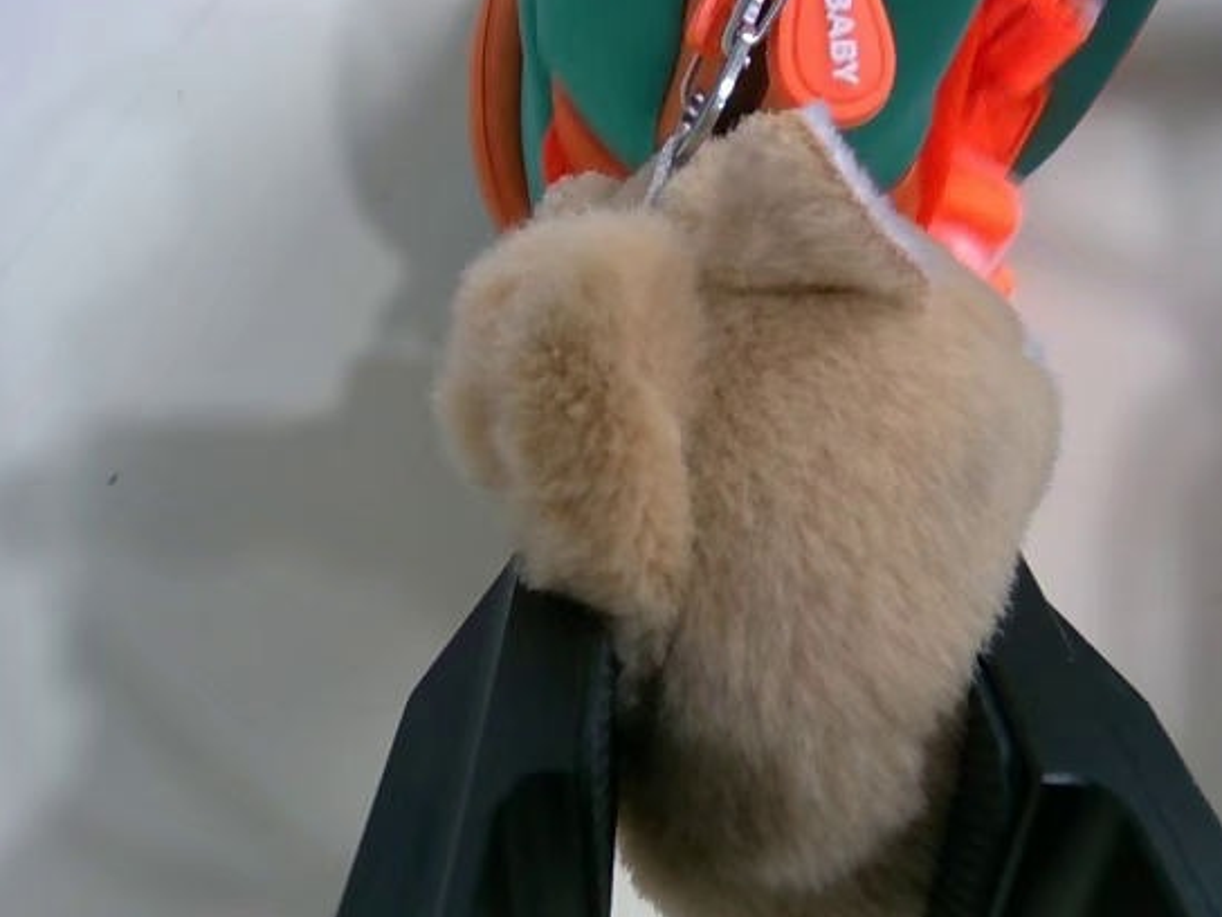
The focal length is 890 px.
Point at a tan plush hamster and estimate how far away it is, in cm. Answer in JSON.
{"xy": [749, 585], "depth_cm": 6.3}
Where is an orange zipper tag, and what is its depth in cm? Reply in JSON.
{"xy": [830, 25], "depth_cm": 10.2}
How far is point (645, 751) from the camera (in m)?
0.07
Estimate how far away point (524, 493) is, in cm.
6.4
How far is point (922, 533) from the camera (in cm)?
6.4
